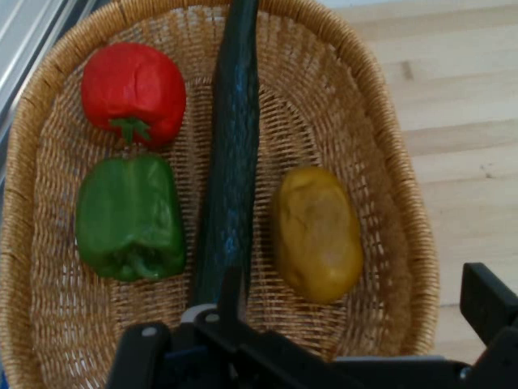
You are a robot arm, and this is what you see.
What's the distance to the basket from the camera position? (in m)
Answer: Around 0.308 meters.
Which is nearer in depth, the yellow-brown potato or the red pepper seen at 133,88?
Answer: Looks like the yellow-brown potato.
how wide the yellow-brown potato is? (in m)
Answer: It measures about 0.058 meters.
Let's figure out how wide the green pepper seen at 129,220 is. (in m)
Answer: Somewhere near 0.065 meters.
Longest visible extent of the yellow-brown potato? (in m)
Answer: Probably 0.091 meters.
